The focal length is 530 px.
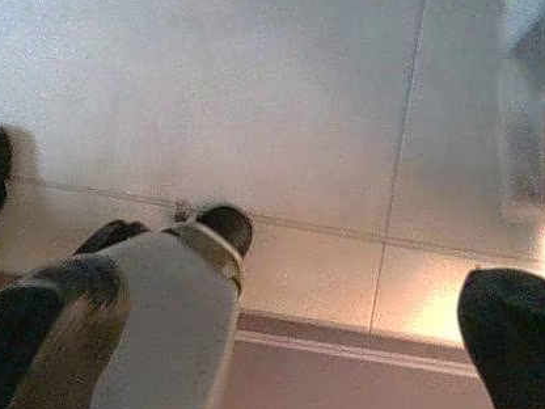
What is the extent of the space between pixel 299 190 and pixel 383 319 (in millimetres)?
181

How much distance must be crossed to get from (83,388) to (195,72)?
1.823 ft

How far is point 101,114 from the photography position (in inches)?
23.83

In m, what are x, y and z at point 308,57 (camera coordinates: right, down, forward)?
(0.040, -0.165, 0.613)

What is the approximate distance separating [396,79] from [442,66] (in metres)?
0.053

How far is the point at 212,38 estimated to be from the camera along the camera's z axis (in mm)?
606

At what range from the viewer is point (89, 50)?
603mm

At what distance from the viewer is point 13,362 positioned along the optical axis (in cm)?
6.2

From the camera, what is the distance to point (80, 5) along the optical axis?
60.1 cm

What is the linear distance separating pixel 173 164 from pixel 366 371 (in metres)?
0.329

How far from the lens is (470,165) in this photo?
24.36 inches

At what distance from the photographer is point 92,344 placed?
0.084m

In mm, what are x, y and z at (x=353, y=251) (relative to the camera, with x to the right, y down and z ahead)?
(94, 55, 622)

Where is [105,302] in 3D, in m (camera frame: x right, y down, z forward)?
(-0.029, 0.017, 0.089)

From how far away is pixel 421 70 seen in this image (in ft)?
2.025

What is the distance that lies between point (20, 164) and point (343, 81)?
0.381 meters

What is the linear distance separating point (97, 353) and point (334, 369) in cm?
56.8

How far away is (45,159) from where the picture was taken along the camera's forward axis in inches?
23.78
